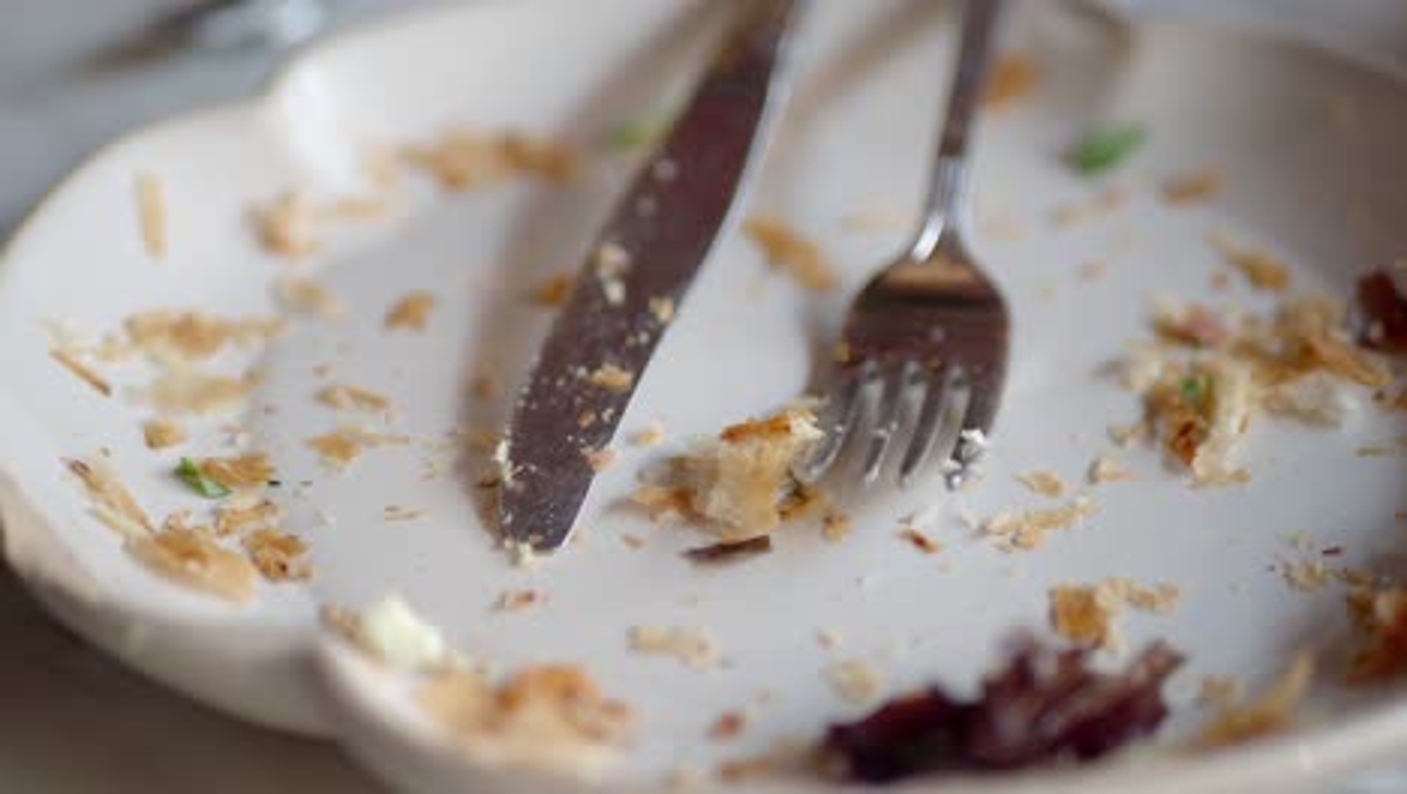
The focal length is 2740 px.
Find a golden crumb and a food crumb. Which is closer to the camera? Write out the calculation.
Golden crumb: pixel (530, 720), depth ≈ 35.7 cm
Food crumb: pixel (1035, 524), depth ≈ 41.1 cm
Comparison: 35.7 < 41.1
Closer to the camera: golden crumb
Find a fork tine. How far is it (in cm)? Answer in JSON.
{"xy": [837, 422], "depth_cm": 42.8}
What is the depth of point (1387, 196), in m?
0.479
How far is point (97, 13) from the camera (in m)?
0.552
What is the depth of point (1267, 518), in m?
0.412
